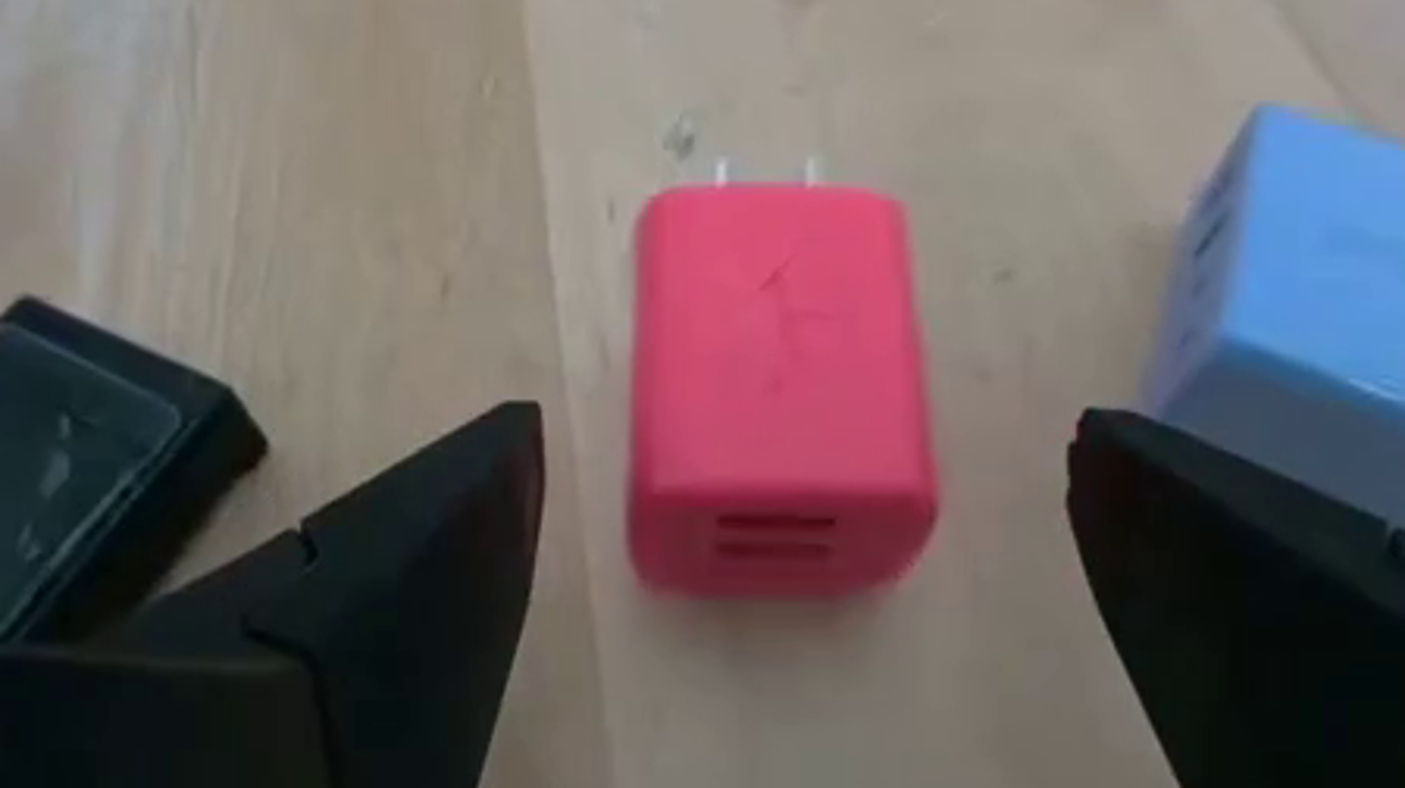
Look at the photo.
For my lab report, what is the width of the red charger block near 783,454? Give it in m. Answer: ~0.030 m
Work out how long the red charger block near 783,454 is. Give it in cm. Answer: ~4.6 cm
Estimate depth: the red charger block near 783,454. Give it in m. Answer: ~0.098 m
